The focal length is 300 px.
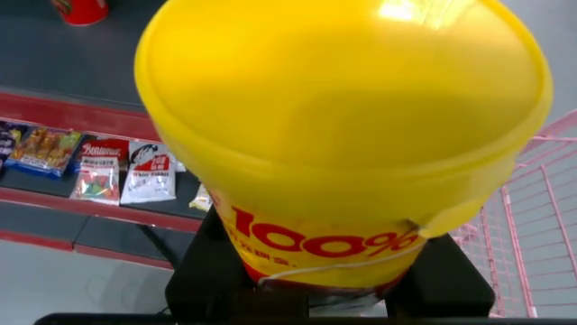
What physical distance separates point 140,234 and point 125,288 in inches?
7.65

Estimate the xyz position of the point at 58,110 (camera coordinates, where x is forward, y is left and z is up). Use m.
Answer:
(0.382, 0.295, 0.067)

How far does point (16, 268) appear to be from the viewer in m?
1.109

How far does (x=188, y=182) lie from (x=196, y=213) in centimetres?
8.8

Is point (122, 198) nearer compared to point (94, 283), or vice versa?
point (122, 198)

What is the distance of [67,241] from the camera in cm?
109.3

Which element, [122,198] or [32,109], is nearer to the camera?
[32,109]

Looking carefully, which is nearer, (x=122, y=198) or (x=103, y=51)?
(x=103, y=51)

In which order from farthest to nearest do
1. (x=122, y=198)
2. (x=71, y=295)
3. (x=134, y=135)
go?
(x=71, y=295) → (x=122, y=198) → (x=134, y=135)

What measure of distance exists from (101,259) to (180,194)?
0.618 m

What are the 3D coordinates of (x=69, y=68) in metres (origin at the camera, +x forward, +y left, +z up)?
(0.407, 0.298, 0.129)

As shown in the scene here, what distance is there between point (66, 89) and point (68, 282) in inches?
39.97

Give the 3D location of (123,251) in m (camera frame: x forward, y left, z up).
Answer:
(1.079, 0.593, -0.322)

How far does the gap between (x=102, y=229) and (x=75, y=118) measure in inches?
35.27

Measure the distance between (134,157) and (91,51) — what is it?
38.8cm

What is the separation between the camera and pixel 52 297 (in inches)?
41.97

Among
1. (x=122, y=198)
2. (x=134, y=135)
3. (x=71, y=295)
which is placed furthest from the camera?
(x=71, y=295)

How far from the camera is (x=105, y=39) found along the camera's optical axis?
441 mm

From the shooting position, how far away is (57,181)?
775 mm

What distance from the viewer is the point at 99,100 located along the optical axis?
37.7 cm

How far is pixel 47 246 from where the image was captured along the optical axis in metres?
1.114

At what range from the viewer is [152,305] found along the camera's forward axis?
1054mm

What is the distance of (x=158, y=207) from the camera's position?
75.1 cm
